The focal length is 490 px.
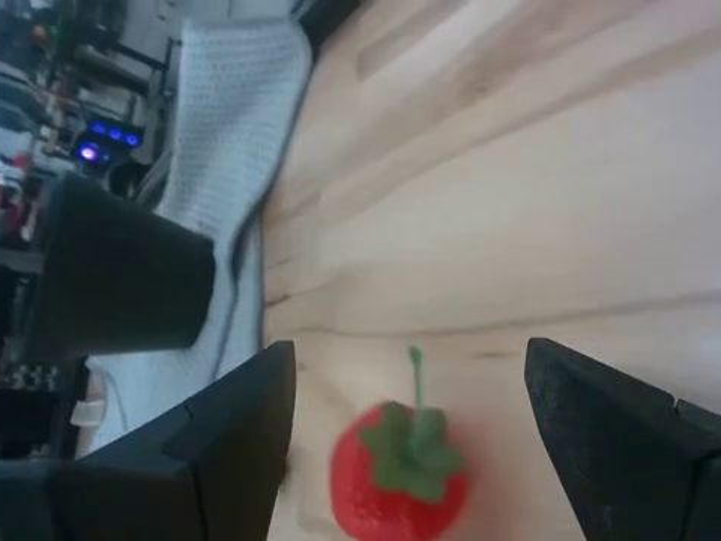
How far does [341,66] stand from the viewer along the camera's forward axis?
0.253 m

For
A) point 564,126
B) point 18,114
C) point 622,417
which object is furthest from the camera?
point 18,114

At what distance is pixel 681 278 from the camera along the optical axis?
4.19 inches

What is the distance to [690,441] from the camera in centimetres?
6.1

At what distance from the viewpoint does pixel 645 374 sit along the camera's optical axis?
0.108m

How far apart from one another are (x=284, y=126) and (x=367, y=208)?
4.25 inches

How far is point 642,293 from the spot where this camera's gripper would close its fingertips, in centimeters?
5.6

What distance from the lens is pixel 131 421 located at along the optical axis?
40.8 cm

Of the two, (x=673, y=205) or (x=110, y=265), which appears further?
(x=110, y=265)

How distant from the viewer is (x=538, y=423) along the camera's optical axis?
9.9 cm

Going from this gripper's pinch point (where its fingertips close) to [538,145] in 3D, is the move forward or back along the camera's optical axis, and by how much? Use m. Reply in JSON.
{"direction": "forward", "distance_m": 0.035}

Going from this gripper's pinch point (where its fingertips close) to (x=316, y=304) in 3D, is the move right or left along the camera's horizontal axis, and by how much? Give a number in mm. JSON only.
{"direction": "left", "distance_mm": 32}

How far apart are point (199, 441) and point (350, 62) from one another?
22.4 centimetres

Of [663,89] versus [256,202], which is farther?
[256,202]

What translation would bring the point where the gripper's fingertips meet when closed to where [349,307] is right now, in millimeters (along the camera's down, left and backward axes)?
(-4, 16, -94)

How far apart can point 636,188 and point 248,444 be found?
0.348 feet

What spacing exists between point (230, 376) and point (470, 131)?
0.400ft

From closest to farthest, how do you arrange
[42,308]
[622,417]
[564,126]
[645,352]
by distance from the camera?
[622,417] → [645,352] → [564,126] → [42,308]

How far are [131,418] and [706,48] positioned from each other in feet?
1.428

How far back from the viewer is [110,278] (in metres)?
0.274

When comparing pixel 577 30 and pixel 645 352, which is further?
pixel 577 30

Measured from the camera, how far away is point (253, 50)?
28.7 centimetres

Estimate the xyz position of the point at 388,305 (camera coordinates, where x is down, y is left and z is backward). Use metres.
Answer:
(0.013, -0.010, -0.184)

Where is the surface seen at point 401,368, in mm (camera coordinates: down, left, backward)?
(34, -14, -171)

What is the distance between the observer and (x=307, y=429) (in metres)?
0.209

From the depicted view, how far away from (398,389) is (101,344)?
0.211m

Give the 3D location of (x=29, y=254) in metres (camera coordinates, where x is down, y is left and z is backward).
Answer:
(-0.009, 0.198, -0.291)
